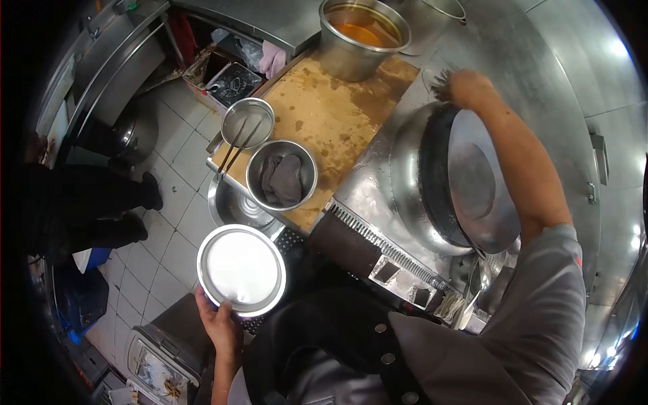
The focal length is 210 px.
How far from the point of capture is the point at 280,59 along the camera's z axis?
0.530 metres

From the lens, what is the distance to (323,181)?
501mm

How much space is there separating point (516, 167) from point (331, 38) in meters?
0.453

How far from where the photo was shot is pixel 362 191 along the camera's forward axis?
1.929 feet

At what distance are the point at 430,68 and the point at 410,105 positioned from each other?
0.805 feet

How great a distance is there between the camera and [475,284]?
26.14 inches

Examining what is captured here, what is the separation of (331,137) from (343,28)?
34.6 centimetres

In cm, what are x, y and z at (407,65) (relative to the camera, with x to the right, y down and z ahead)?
(21.9, -45.1, 57.6)

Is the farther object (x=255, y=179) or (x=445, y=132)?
(x=445, y=132)

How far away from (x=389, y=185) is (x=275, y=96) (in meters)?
0.411

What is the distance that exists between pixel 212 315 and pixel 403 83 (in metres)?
0.775

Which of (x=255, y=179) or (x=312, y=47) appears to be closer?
(x=255, y=179)

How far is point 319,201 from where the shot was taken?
1.636 feet

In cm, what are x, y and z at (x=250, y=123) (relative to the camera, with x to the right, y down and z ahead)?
(-22.2, -18.1, 44.5)

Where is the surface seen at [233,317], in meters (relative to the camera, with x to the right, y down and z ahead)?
(-0.197, 0.212, 0.290)

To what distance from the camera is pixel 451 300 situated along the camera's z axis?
555 millimetres

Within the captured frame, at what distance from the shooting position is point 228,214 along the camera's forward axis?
0.725 meters

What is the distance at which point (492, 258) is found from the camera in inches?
26.67

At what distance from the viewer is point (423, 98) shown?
2.205ft

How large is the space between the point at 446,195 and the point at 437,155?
113 millimetres

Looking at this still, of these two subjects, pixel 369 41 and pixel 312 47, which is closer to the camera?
pixel 369 41
